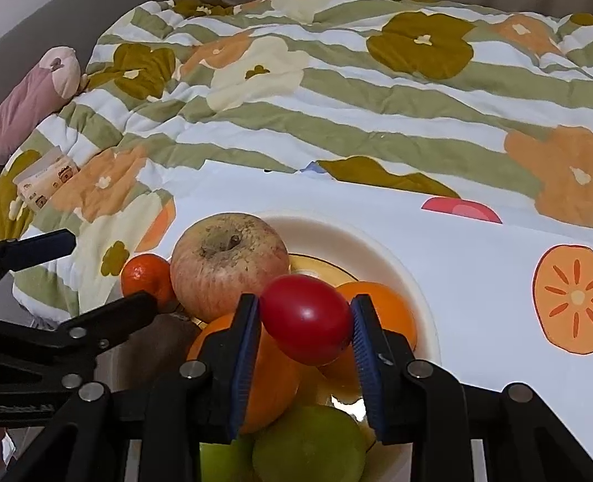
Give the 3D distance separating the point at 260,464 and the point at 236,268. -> The distance from the point at 260,464 to the point at 236,268 is 10.1 centimeters.
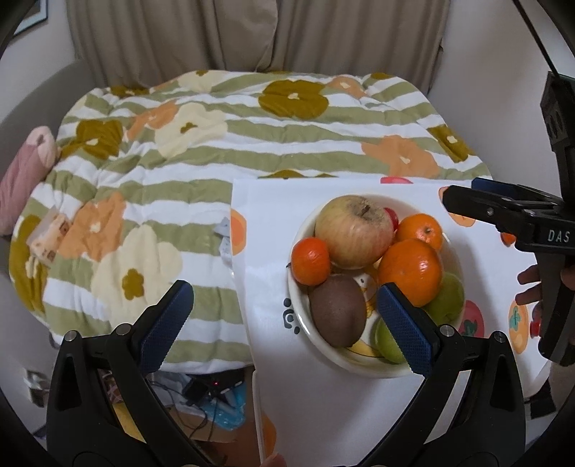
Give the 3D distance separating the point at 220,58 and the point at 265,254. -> The distance from the point at 220,58 to the point at 265,254 is 110.9 centimeters.
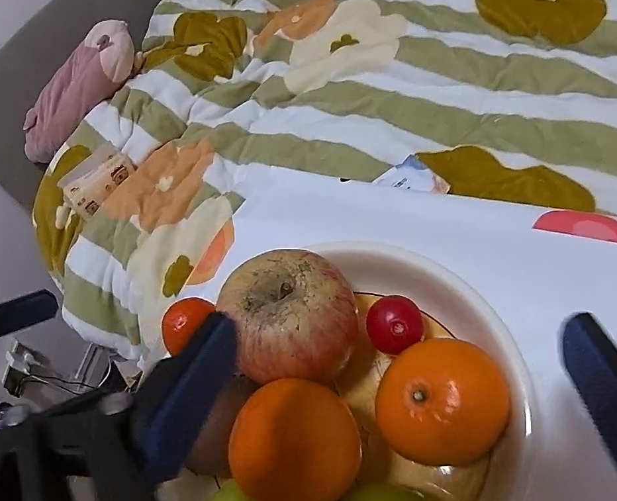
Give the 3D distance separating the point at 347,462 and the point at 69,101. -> The distance from the point at 347,462 to the point at 69,101 is 99.8 centimeters.
